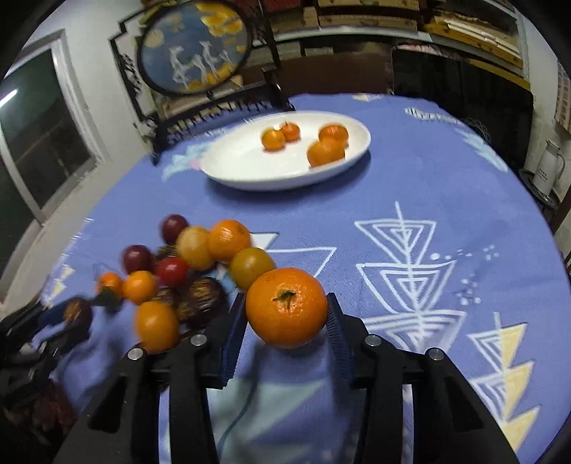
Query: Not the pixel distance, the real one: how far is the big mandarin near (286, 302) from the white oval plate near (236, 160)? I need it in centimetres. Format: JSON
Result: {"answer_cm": 30.0}
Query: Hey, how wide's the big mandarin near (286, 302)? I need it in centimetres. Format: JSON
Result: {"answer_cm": 4.1}
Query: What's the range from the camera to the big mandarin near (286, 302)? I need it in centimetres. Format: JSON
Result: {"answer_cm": 9.9}
